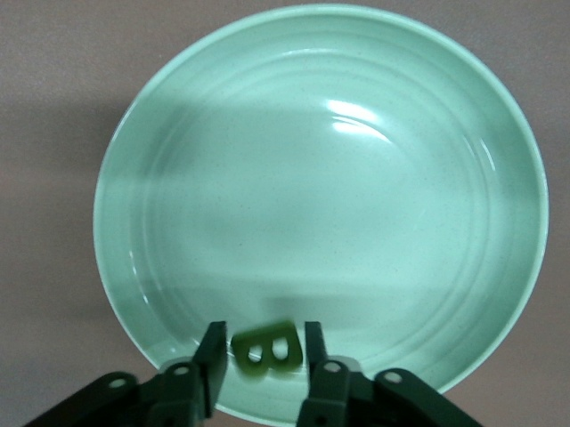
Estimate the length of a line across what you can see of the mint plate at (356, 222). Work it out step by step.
Real size ≈ 18.7 cm
Edge pixels: (99, 174), (548, 212)
Size in the image = √((548 − 99)² + (212 − 174)²) = 451 px
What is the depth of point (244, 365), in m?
0.142
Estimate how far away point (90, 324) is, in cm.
19.0
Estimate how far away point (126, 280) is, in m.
0.163
